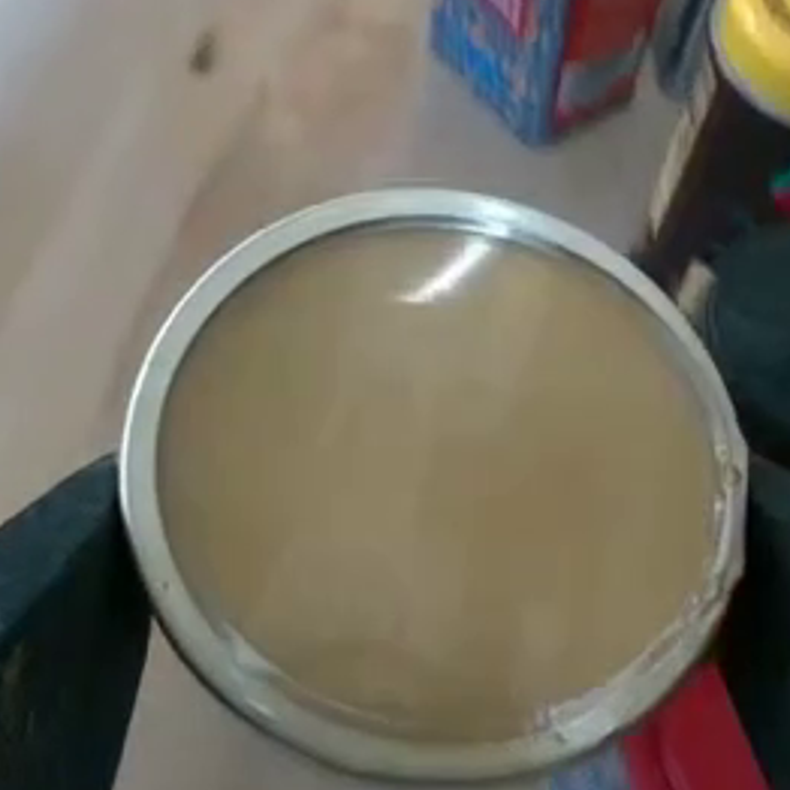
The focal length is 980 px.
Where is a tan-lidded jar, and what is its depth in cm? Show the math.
Location: (429, 471)
Edges: (121, 470), (744, 499)
Size in pixels = sqrt((744 - 121)**2 + (499 - 470)**2) = 624 px
Physical size ~ 5.7 cm
Depth = focal length * physical size / size in pixels = 980 * 5.7 / 624 = 9.0 cm
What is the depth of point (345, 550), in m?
0.091
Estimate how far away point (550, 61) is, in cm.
27.9
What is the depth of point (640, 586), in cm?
8.8
